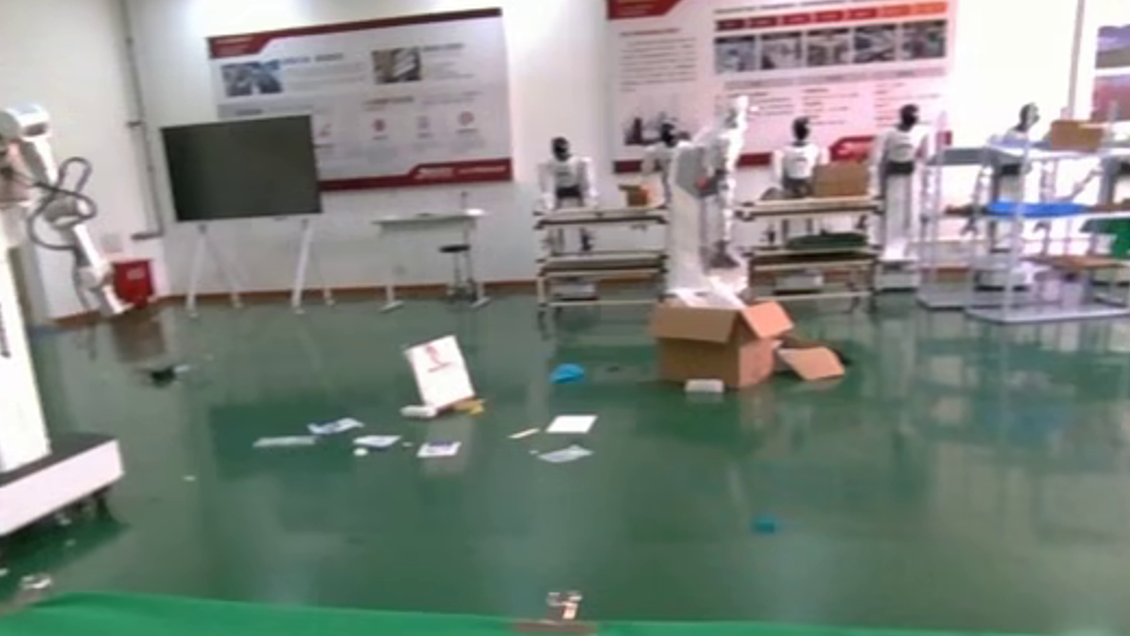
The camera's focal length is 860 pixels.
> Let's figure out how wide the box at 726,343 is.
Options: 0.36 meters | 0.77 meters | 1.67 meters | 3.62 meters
0.36 meters
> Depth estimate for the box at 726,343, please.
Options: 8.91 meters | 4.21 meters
4.21 meters
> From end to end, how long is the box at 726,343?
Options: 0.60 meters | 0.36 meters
0.60 meters
